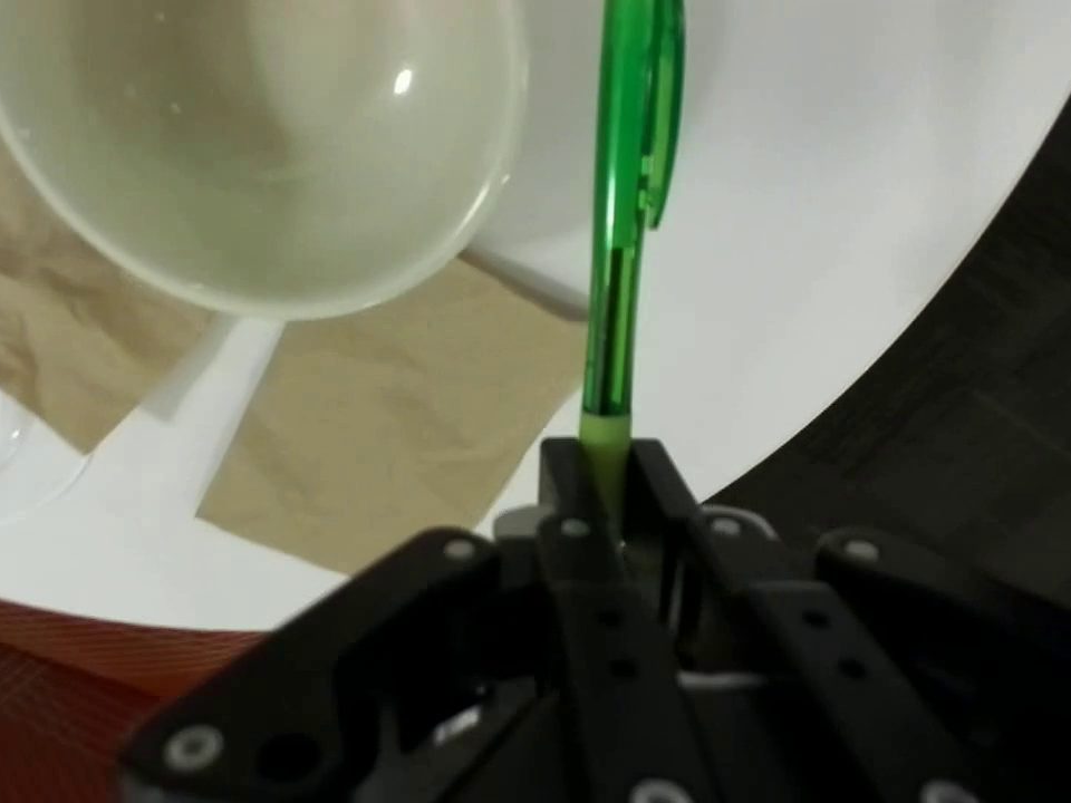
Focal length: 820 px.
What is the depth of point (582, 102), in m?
0.25
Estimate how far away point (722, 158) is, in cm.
26.1
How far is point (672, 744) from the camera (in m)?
0.08
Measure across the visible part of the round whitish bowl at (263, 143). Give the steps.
Real size ≈ 12.3 cm
Edges: (18, 160), (513, 160)
Apparent size = 513 - 18 = 495 px
